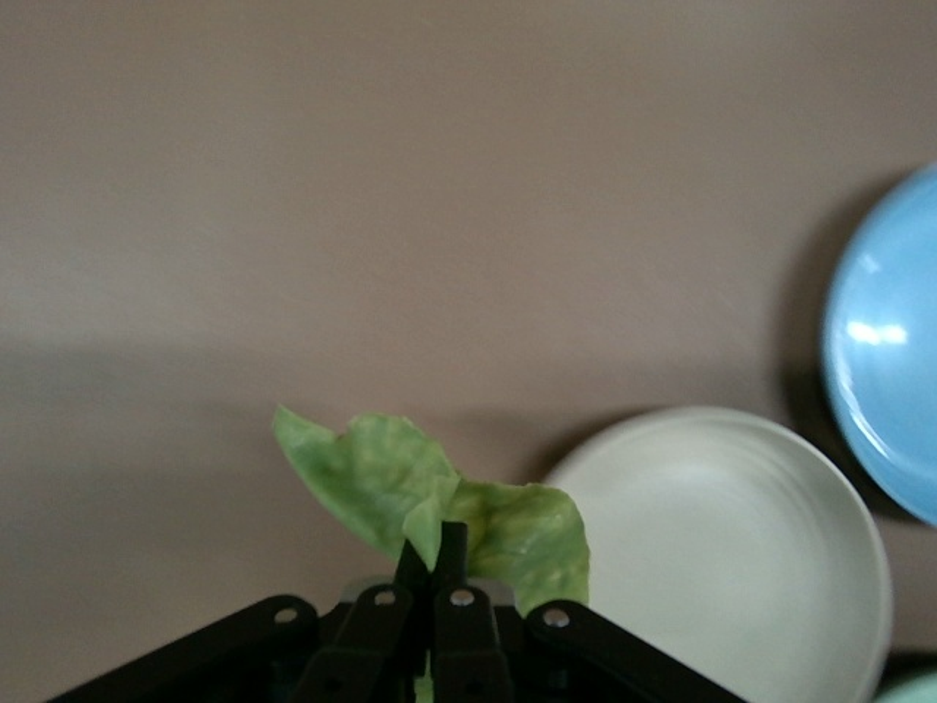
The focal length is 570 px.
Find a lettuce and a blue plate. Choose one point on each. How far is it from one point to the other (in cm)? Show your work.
Lettuce: at (382, 476), depth ≈ 15.4 cm
Blue plate: at (880, 328), depth ≈ 30.0 cm
Gap in the image plane ≈ 24.7 cm
Depth gap = 30.0 - 15.4 = 14.6 cm
Straight-line distance = √(gap in the image plane² + depth gap²) = √(24.7² + 14.6²) = 28.7 cm
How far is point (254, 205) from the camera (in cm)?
28.0
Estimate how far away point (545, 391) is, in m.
0.29
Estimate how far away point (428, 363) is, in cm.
28.9
